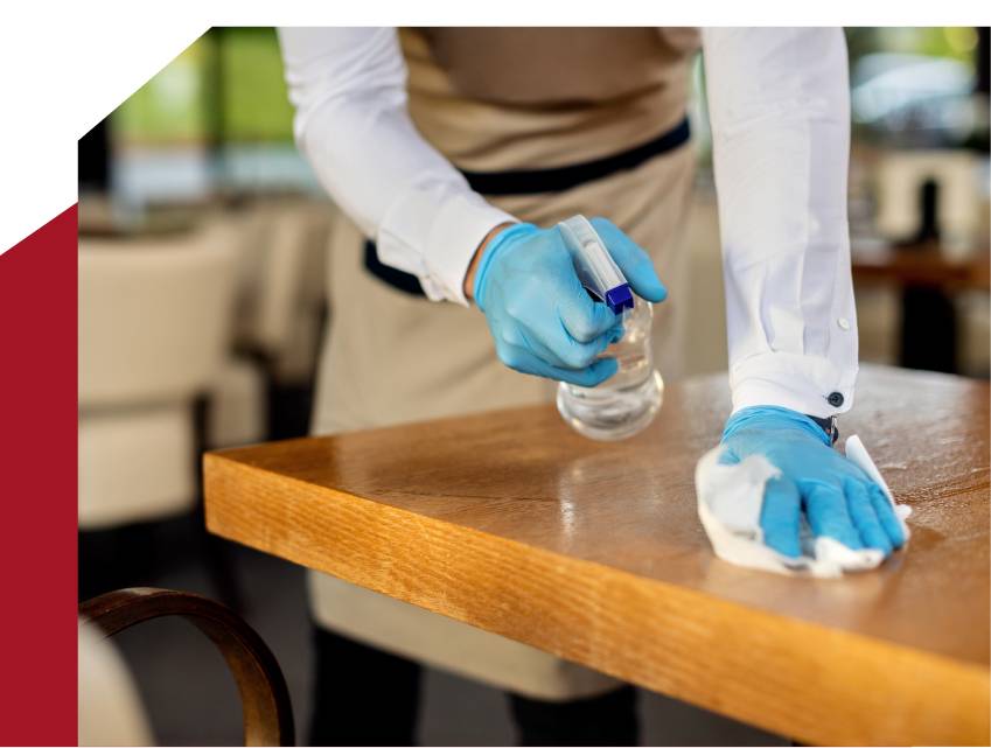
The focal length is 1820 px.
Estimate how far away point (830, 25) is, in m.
2.013
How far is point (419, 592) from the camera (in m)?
1.686
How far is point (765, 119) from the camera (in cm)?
195.5
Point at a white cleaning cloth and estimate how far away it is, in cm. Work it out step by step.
Position in the image: (744, 517)
Edges: (699, 498), (907, 538)
Size in the image = sqrt((907 - 699)^2 + (538 - 498)^2) = 212 px
Actual size ≈ 18.0 cm
Distance = focal length * actual size / size in the image = 1820 * 18.0 / 212 = 154.5 cm
